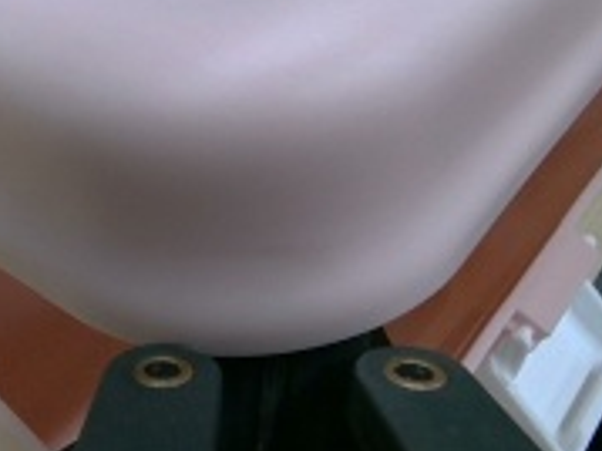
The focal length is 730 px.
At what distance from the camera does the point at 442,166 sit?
0.289ft

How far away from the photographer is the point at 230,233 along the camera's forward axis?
3.05 inches

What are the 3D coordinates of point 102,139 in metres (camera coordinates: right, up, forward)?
(-0.021, 0.009, 0.074)

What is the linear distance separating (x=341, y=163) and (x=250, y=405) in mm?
29

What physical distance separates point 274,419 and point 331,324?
13mm

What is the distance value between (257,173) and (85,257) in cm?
2.4

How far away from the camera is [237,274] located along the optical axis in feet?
0.261

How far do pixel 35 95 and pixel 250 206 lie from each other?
27 millimetres

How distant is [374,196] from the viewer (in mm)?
82

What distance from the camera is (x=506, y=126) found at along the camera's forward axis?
9.7 centimetres

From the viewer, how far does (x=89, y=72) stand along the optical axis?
0.245ft

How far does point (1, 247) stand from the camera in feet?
0.294

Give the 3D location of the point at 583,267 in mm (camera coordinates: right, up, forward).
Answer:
(63, -10, 178)

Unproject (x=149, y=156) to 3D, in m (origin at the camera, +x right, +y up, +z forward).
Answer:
(-0.016, 0.007, 0.073)

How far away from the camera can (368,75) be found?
77 millimetres

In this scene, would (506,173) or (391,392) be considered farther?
(506,173)

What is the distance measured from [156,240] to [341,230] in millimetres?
20

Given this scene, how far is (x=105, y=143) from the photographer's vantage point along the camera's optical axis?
0.243 ft

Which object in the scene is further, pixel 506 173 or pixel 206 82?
pixel 506 173

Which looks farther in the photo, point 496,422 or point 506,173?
point 506,173

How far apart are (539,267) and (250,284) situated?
0.115m
